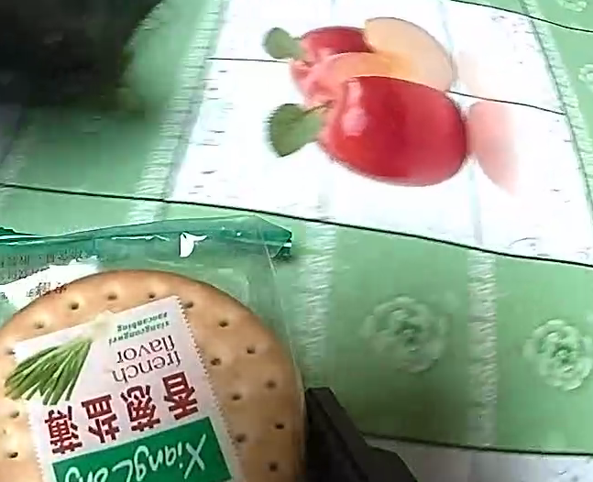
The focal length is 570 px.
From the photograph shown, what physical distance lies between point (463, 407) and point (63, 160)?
0.14m

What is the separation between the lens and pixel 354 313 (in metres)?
0.15

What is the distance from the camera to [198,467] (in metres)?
0.10

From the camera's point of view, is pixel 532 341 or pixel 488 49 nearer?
pixel 532 341

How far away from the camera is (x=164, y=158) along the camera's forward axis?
6.70 inches

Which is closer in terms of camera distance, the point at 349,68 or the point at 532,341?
the point at 532,341

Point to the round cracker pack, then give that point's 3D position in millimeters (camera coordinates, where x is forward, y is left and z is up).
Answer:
(126, 432), at (102, 31, -37)

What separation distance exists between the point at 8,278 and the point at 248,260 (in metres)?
0.06

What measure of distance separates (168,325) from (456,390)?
0.248 feet

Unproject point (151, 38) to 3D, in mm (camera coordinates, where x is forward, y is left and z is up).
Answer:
(205, 53, 79)

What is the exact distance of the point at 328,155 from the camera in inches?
6.95

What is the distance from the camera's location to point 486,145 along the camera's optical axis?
0.613 feet

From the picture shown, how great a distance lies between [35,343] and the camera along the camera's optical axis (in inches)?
4.32

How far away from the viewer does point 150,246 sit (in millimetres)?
136

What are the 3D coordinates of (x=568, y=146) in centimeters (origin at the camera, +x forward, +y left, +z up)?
(19.3, -10.4, 3.4)

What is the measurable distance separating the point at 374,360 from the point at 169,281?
0.06 metres

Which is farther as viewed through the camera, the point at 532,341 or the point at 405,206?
the point at 405,206

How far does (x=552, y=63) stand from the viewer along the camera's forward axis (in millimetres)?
219
